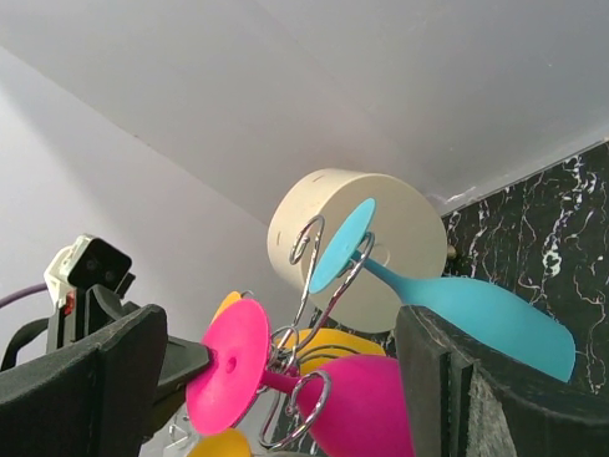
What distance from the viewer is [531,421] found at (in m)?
0.06

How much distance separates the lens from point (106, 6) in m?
0.80

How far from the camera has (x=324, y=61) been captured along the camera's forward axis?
76.2 centimetres

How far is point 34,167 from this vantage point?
0.88 meters

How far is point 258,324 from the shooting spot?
0.26 meters

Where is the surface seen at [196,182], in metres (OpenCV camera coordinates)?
(-0.231, -0.097, 1.056)

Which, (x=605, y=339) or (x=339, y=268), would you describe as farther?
(x=605, y=339)

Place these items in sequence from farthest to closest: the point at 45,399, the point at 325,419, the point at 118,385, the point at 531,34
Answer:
1. the point at 531,34
2. the point at 325,419
3. the point at 118,385
4. the point at 45,399

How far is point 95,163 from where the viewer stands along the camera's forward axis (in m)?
0.95

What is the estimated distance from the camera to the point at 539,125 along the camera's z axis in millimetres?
717

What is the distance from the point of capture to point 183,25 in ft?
2.58

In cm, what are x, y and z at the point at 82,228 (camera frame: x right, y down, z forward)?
(-40.3, 0.0, 89.1)

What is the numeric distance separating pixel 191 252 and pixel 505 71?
650 mm

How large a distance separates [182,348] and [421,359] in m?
0.20

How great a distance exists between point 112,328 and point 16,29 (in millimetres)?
968

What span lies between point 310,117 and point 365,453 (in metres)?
0.68

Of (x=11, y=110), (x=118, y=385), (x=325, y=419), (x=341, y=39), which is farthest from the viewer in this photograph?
(x=11, y=110)

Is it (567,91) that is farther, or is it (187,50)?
(187,50)

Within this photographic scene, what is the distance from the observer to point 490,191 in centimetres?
81.1

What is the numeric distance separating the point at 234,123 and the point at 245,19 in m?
0.21

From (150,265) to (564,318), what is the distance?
0.71 meters

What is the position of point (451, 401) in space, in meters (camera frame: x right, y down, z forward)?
(0.030, 0.035, 0.096)

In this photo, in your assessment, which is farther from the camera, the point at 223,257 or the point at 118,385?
the point at 223,257
